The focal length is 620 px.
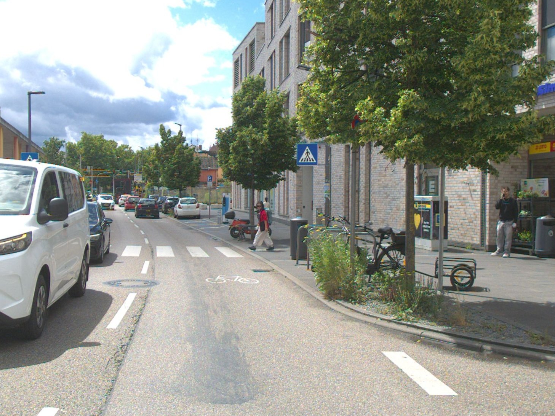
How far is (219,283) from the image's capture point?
11.6 meters

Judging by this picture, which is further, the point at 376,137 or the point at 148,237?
the point at 148,237

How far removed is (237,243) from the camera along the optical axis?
22.5m

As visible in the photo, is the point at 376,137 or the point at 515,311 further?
the point at 515,311

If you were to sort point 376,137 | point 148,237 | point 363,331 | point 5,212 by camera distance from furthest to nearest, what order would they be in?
point 148,237, point 376,137, point 363,331, point 5,212

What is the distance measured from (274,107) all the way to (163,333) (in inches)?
644

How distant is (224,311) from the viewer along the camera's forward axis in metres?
8.70

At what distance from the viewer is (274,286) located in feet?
37.6

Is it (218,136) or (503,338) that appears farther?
(218,136)

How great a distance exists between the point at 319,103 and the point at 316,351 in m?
4.55

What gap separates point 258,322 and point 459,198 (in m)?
13.3

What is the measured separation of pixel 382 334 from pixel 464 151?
250 centimetres

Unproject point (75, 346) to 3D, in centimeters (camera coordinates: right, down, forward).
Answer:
(-215, 140, 644)

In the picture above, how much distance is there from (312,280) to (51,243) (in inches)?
240

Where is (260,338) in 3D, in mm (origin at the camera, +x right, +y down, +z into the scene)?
(-195, 1421, 7021)

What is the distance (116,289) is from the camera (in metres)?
10.5

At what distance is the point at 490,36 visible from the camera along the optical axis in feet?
22.7

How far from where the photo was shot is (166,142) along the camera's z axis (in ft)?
163

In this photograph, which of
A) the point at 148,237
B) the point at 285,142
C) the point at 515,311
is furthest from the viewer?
the point at 148,237

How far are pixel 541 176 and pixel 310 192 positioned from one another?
640 inches

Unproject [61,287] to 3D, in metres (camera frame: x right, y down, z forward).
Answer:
(-2.72, 0.96, 7.61)

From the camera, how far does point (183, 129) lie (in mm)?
50066

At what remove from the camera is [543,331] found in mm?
7379
